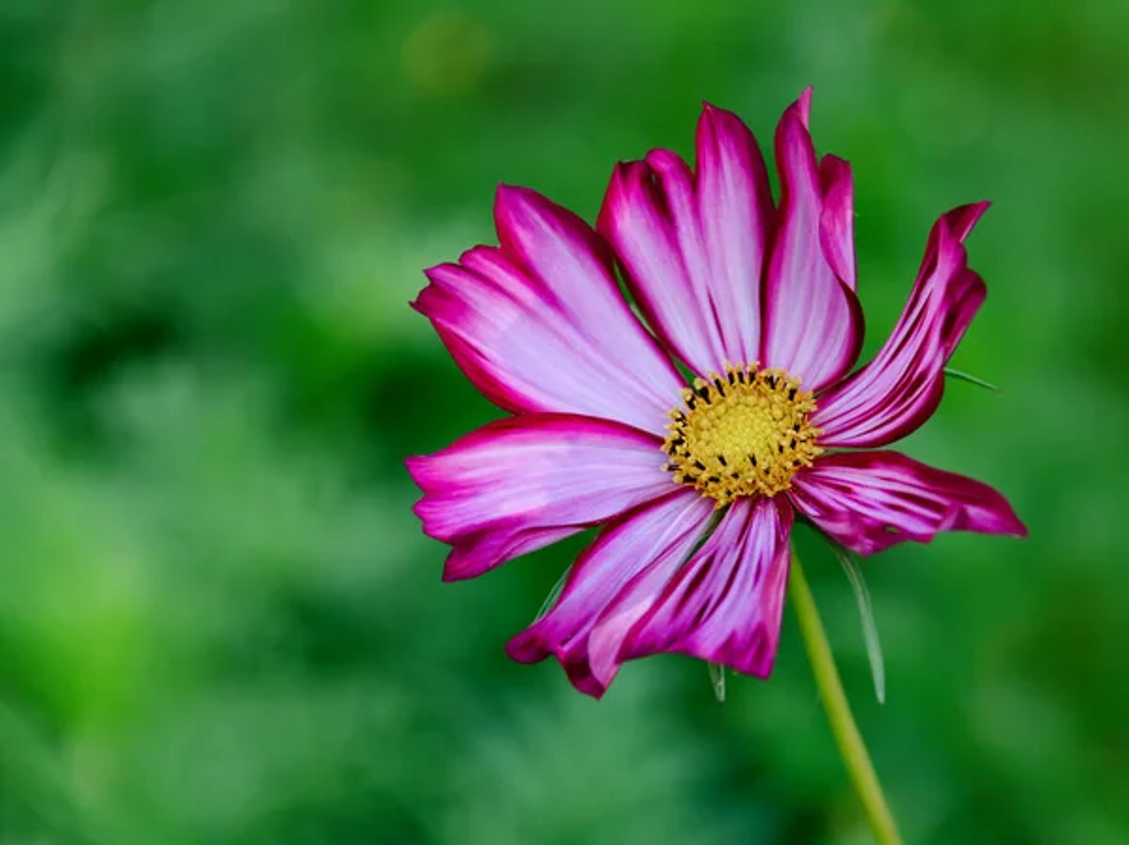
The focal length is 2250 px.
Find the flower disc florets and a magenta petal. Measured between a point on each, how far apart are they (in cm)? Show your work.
Flower disc florets: at (742, 433), depth ~ 23.9 cm
Magenta petal: at (806, 264), depth ~ 23.4 cm
Offset across the image ~ 1.9 cm
Depth offset = 23.9 - 23.4 = 0.5 cm
Total distance = sqrt(offset across the image**2 + depth offset**2) = sqrt(1.9**2 + 0.5**2) = 2.0 cm
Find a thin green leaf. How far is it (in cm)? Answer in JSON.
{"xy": [866, 620], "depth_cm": 19.4}
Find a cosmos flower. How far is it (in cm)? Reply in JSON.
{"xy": [691, 398], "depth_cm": 24.2}
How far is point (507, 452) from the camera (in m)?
0.23
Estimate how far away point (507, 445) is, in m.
0.23
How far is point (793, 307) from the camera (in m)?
0.24
